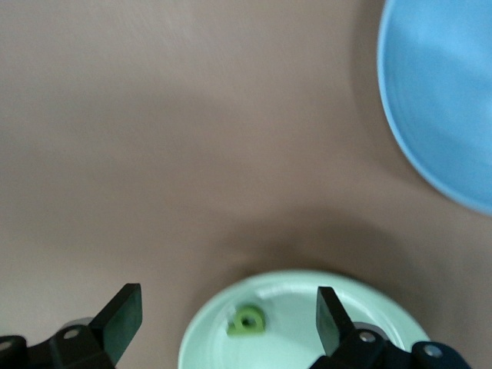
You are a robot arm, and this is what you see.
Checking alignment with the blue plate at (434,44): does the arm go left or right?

right

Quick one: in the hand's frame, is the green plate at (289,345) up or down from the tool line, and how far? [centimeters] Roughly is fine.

down: 7

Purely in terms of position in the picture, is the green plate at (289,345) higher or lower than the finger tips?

lower

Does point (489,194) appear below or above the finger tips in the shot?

above

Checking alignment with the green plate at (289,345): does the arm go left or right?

right

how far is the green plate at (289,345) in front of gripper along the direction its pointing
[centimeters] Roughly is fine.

7

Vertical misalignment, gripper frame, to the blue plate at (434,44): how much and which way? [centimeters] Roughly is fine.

up: 15

